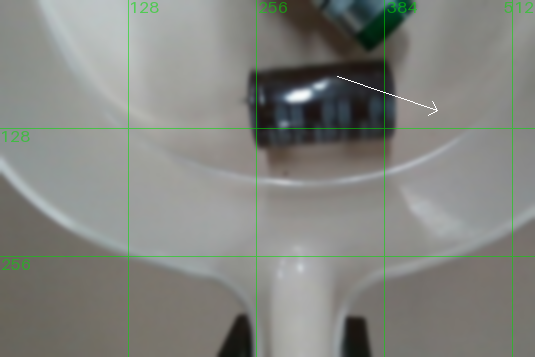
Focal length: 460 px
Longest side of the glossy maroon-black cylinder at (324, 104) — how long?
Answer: 5.3cm
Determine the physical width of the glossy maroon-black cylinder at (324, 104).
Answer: 3.0cm
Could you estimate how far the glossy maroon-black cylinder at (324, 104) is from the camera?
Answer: 16.8cm
